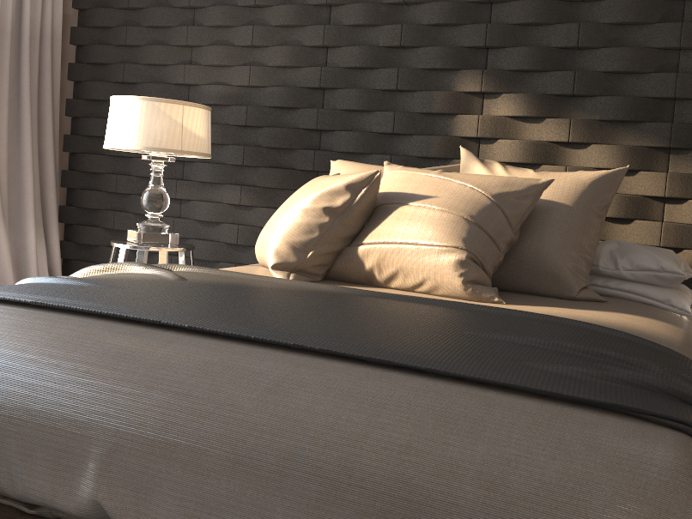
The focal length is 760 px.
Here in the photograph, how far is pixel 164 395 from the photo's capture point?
54.5 inches

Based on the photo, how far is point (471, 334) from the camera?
63.5 inches

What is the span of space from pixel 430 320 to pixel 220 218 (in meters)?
2.33

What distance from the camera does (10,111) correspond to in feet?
13.4

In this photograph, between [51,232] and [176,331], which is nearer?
[176,331]

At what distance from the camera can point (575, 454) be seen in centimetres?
114

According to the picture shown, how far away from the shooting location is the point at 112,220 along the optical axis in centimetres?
419

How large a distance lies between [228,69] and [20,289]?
7.21ft

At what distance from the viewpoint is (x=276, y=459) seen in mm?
1240

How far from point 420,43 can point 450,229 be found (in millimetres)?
1412

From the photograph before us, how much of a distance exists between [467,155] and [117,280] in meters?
1.37

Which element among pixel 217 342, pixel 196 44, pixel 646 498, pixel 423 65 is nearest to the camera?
pixel 646 498

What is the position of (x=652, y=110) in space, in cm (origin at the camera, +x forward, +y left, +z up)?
(296, -124, 60)

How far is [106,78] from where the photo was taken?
13.8 feet

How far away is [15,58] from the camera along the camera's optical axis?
408cm

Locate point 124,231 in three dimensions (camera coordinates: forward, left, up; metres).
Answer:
(4.20, 1.20, 0.16)

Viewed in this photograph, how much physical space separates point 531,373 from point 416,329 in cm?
33

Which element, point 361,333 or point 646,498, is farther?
point 361,333

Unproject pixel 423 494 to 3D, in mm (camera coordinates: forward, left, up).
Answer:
(1134, -116, -349)

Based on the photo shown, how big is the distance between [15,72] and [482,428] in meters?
3.71

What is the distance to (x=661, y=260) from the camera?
255 centimetres

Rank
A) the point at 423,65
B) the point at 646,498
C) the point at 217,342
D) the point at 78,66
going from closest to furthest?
the point at 646,498 < the point at 217,342 < the point at 423,65 < the point at 78,66

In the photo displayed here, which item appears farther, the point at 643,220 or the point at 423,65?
the point at 423,65
